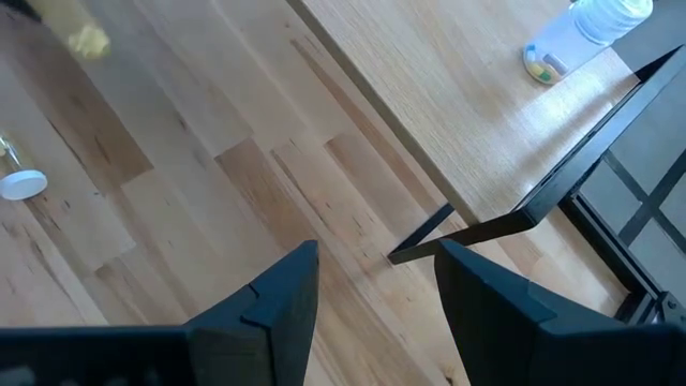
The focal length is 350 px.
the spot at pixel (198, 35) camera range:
34.1 centimetres.
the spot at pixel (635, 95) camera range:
22.7 centimetres.
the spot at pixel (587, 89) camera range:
24.7 centimetres.
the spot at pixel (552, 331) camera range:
5.6 centimetres.
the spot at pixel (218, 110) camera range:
32.4 centimetres.
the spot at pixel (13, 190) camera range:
25.2 centimetres.
